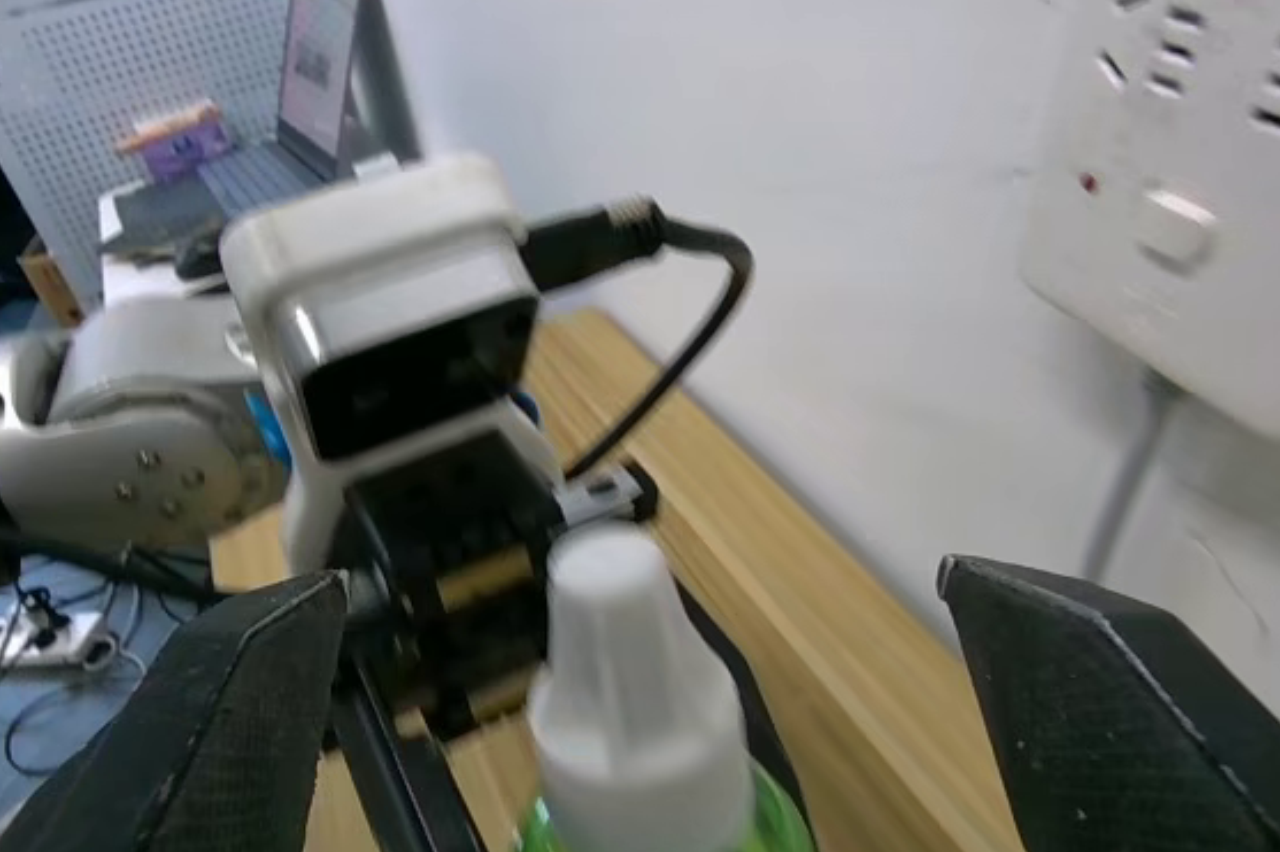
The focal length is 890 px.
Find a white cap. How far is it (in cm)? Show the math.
Position in the image: (635, 708)
Edges: (529, 724), (732, 686)
Size in the image = √((732 − 529)² + (724 − 686)²) = 207 px
True size ≈ 2.6 cm
Depth = focal length × true size ÷ size in the image = 890 × 2.6 ÷ 207 = 11.2 cm
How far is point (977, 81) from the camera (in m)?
0.265
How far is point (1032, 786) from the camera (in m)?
0.085
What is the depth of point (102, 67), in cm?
117.4
